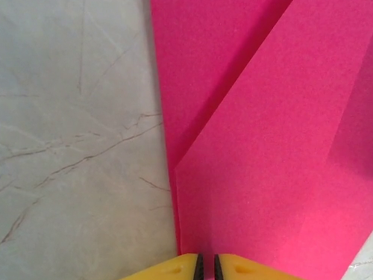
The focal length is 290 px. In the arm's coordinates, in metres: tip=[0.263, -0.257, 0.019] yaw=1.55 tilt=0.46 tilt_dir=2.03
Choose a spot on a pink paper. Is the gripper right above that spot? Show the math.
Pink paper: pixel (285, 164)
Spot straight below the gripper: (206, 266)
Gap right in the image ~ 0.026 m
Gap up in the image ~ 0.032 m
Image right, in the arm's axes = (cos(yaw), sin(yaw)) = (cos(1.55), sin(1.55)) = (0.021, 1.000)
Image up, in the arm's axes = (-sin(yaw), cos(yaw)) = (-1.000, 0.021)
Move = gap right * image right + gap up * image up = 0.026 * (0.021, 1.000) + 0.032 * (-1.000, 0.021) = (-0.031, 0.027) m
New position = tip + move = (0.263, -0.257) + (-0.031, 0.027) = (0.232, -0.230) m
Length of the move = sqrt((-0.031)**2 + 0.027**2) = 0.041 m
Lined up (within 0.02 m)? 0.041 >= 0.02, so no
